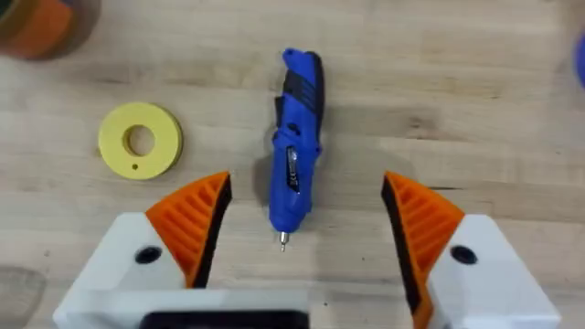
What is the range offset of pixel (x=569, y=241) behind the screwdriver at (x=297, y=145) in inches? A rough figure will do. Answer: Depth difference is 2 inches.
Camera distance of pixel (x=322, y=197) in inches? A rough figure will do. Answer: 16 inches from the camera.
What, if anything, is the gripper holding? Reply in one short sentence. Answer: The gripper isn't holding anything; its jaws are open.
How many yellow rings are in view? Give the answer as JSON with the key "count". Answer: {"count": 1}
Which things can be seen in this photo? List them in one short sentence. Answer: There is a blue and black screwdriver-like tool, a yellow ring, a blurry orange and green object, part of a blue object at the right edge, and an orange and white gripper over a wooden surface.
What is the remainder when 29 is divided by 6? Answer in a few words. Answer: The remainder is 5.
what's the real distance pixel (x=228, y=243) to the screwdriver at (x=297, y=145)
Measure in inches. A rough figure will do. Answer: That's roughly 6 inches.
